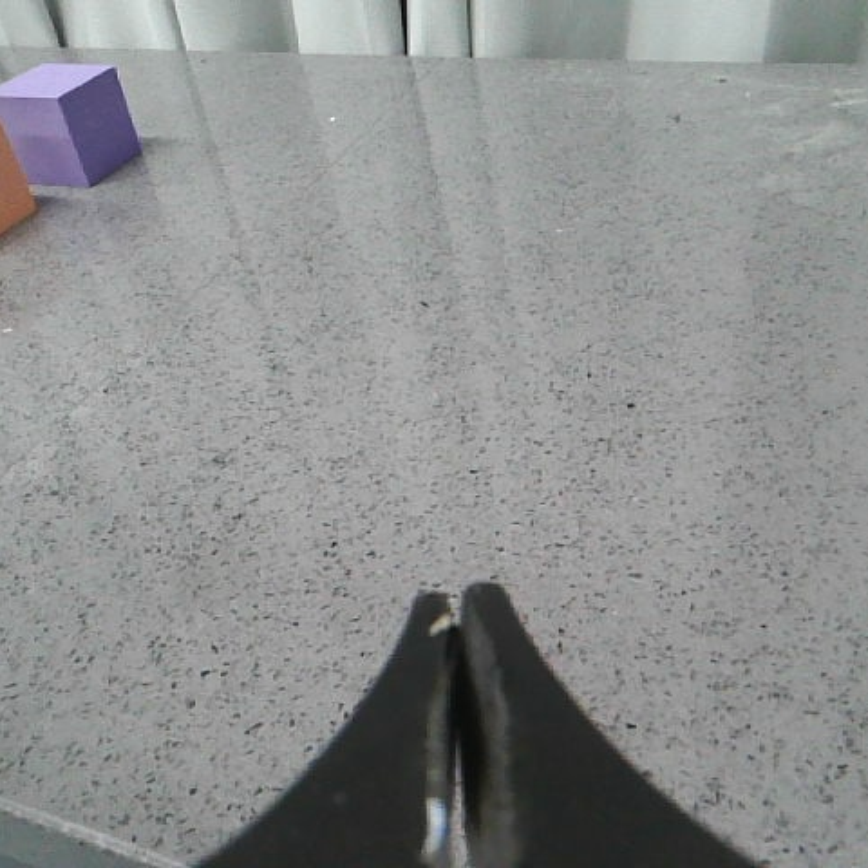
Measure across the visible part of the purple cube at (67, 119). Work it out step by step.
Actual size ≈ 8.6 cm
Edges: (40, 65), (98, 179)
Apparent size = √((98 − 40)² + (179 − 65)²) = 128 px
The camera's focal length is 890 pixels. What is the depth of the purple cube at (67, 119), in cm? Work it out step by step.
Depth = focal length × actual size / apparent size = 890 × 8.6 / 128 = 59.8 cm
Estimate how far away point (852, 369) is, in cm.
37.0
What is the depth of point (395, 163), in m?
0.579
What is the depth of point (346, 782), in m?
0.072
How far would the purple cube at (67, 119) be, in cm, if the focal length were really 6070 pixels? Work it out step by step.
Depth = focal length × actual size / apparent size = 6070 × 8.6 / 128 = 407.8 cm
